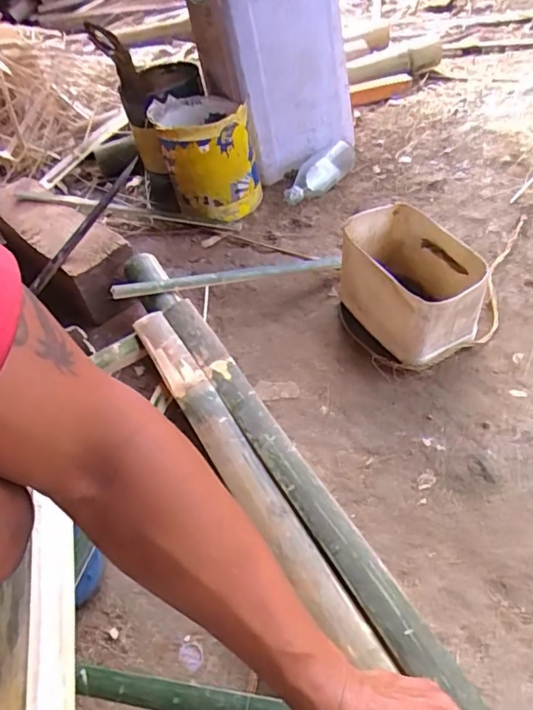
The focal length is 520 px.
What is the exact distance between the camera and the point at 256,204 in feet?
3.189

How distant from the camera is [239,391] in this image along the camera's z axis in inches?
22.23

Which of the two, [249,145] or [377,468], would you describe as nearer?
[377,468]

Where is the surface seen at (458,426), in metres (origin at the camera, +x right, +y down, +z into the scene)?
(0.218, 0.081, 0.593)

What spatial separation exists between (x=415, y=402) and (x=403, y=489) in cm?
11.0

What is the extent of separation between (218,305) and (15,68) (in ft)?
3.163

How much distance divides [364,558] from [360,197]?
688 mm

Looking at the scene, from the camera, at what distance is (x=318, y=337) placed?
27.53 inches

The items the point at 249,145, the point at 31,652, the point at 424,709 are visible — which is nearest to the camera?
the point at 424,709

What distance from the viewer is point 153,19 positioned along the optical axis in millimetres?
2226

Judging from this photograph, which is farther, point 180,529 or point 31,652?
point 31,652

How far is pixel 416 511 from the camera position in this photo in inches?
21.26

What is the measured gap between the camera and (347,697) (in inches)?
13.56

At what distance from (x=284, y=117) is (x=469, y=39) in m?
0.948

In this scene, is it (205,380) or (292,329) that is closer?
(205,380)

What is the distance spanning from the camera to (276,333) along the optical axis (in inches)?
28.79

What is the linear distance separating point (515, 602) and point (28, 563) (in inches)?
17.74

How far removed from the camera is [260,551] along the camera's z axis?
327 millimetres

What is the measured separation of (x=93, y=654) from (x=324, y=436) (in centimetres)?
32.0

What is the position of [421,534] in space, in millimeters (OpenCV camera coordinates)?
(154, 179, 522)

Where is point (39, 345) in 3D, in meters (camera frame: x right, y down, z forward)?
(-0.101, -0.004, 0.234)

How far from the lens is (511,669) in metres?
0.444

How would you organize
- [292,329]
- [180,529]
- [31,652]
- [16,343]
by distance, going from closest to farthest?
[16,343]
[180,529]
[31,652]
[292,329]
